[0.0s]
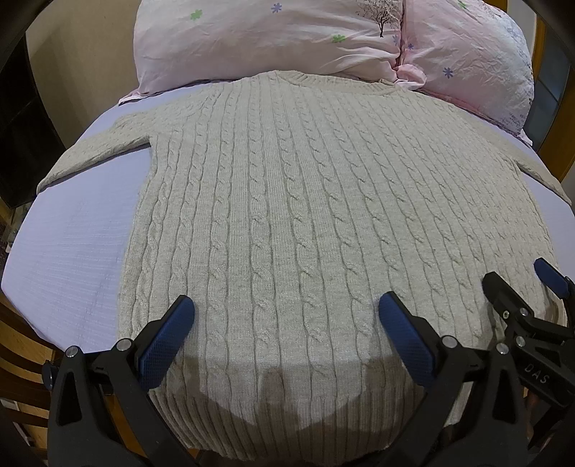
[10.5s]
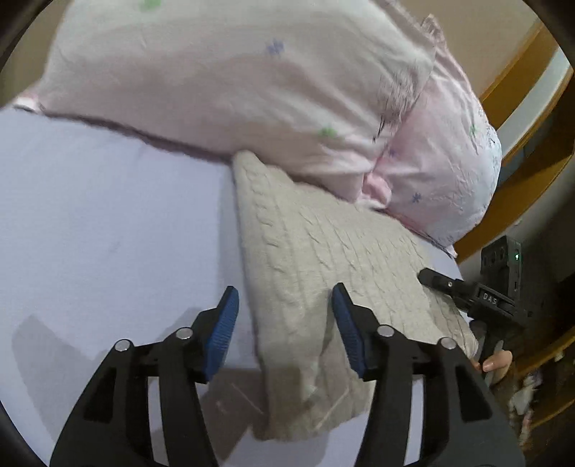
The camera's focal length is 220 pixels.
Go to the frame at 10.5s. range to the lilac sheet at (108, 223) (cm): 12
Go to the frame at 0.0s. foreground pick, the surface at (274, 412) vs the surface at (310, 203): surface at (274, 412)
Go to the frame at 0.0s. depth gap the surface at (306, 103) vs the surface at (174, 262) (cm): 10
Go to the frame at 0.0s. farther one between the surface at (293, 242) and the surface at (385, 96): surface at (385, 96)
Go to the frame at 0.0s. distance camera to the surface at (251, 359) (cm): 9
